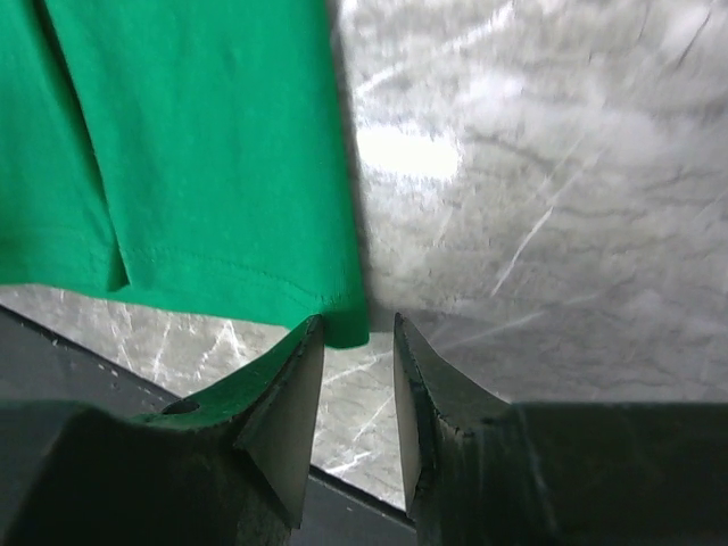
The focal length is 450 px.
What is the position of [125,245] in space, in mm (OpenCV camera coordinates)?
(-105, -11, 188)

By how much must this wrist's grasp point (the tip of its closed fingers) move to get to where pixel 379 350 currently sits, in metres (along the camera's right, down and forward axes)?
(0.008, 0.011, 0.016)

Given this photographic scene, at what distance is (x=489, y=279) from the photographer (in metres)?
0.134

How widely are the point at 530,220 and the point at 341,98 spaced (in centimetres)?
6.4

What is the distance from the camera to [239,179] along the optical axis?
0.154 m

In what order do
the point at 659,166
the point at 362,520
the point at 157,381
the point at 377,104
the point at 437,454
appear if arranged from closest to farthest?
the point at 437,454 < the point at 659,166 < the point at 377,104 < the point at 362,520 < the point at 157,381

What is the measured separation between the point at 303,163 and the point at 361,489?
151 millimetres

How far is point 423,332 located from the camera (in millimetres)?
152

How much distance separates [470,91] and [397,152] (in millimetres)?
26

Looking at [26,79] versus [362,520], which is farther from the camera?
[362,520]

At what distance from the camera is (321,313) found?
15.8 cm

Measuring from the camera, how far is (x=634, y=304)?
0.119m

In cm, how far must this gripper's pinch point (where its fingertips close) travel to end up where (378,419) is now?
5.2

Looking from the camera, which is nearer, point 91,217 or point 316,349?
point 316,349

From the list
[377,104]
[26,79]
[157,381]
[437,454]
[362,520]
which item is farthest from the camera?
[157,381]

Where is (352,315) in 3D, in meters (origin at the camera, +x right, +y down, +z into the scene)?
(-0.007, 0.015, 0.154)

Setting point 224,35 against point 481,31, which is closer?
point 481,31

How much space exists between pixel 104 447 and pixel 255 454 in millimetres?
37

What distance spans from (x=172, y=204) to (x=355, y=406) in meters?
0.109

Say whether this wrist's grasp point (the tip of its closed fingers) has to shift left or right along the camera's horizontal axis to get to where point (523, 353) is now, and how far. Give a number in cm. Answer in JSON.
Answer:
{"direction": "right", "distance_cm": 5.2}

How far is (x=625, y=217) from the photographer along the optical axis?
11.1 cm

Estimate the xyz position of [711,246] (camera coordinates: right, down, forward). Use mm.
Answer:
(81, -6, 105)

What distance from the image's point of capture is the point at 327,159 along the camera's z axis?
0.135 m

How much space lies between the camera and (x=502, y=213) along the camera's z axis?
124 millimetres

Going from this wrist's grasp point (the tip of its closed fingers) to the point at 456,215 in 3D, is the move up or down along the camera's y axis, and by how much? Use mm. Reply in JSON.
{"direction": "up", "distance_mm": 34}

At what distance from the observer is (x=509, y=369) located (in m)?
0.144

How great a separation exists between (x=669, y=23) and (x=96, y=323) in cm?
27.9
